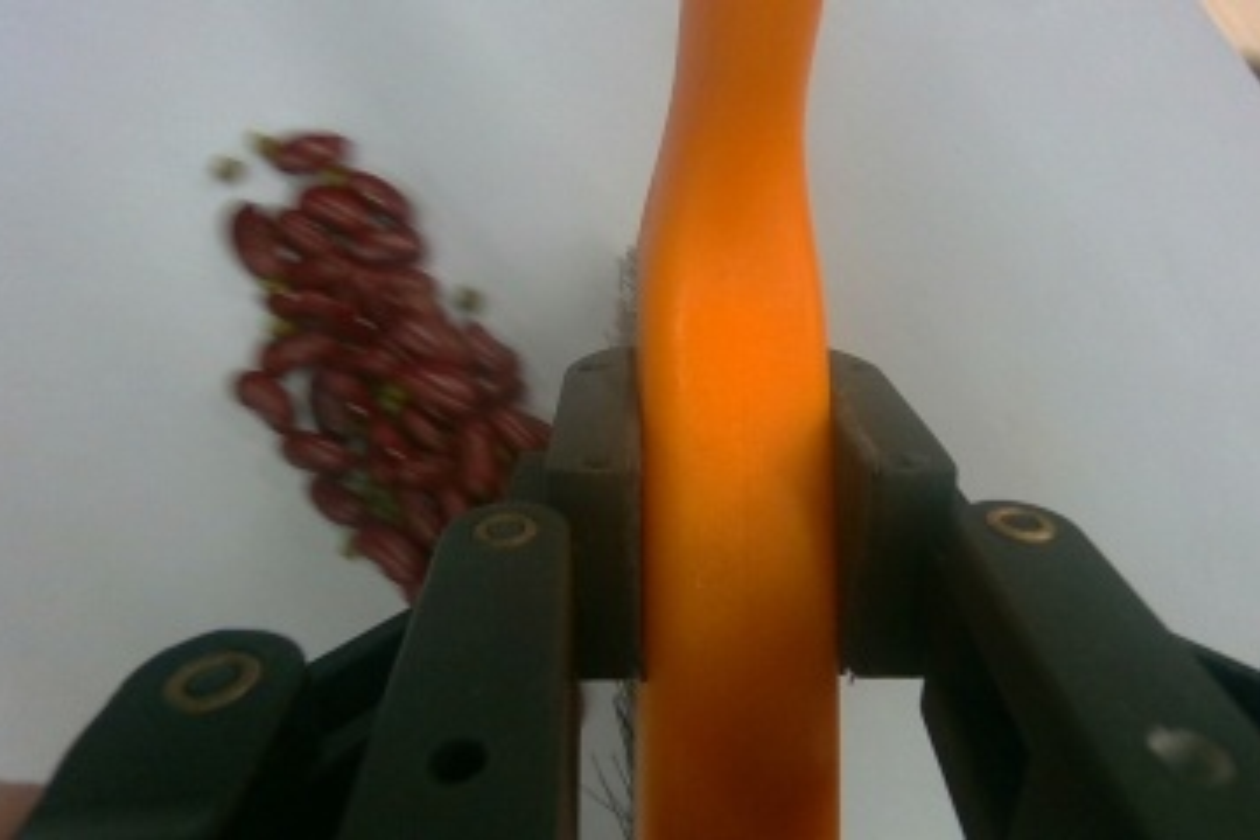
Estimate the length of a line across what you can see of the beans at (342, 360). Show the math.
Actual size ≈ 4.3 cm
Opposite edges: (264, 418), (436, 292)
Size in the image = √((436 - 264)² + (418 - 292)²) = 213 px
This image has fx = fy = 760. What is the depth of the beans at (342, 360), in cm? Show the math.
Depth = focal length × actual size / size in the image = 760 × 4.3 / 213 = 15.3 cm
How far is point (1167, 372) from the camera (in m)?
0.205
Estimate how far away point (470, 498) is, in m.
0.158
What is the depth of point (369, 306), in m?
0.158
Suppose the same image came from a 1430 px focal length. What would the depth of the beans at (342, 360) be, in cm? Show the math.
Depth = focal length × actual size / size in the image = 1430 × 4.3 / 213 = 28.9 cm
